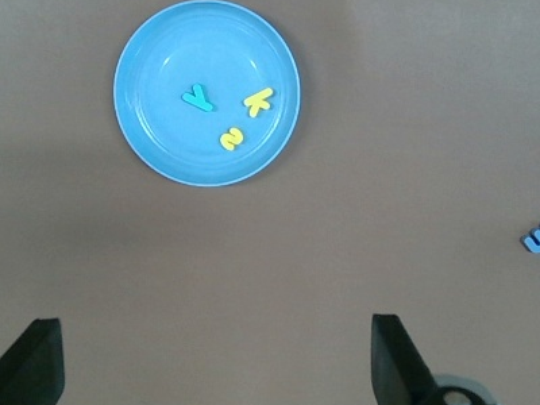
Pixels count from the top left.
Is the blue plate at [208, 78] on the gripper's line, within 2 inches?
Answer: No.
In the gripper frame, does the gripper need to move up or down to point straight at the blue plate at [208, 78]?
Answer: Up.
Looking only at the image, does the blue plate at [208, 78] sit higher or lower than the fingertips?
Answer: Higher.
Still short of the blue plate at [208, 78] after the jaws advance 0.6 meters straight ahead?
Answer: No.
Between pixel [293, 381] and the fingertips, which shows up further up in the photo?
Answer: The fingertips.
